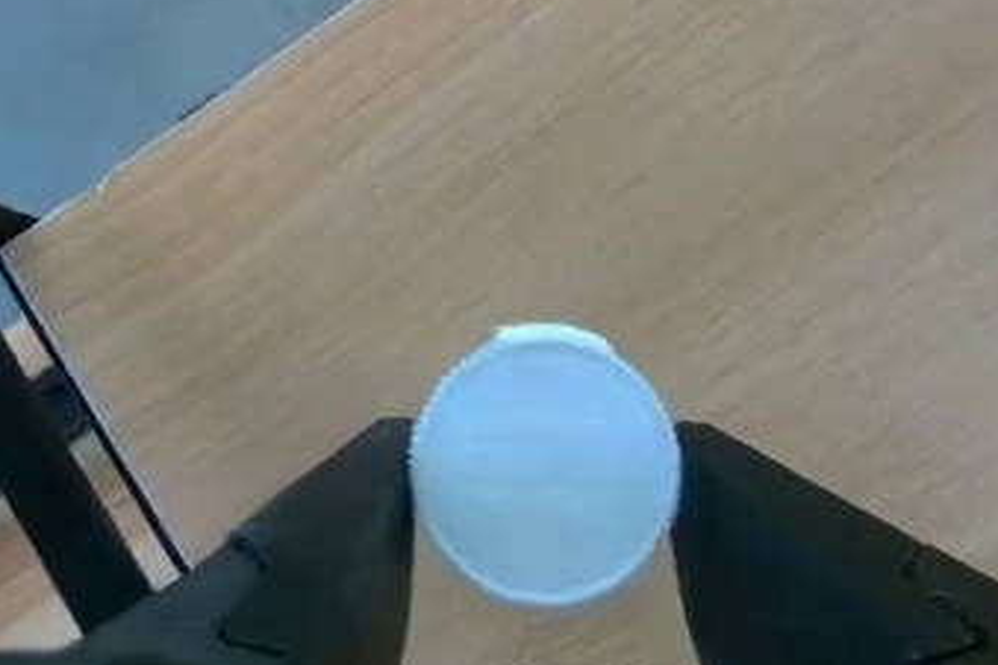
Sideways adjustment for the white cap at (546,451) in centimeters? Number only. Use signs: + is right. -0.3
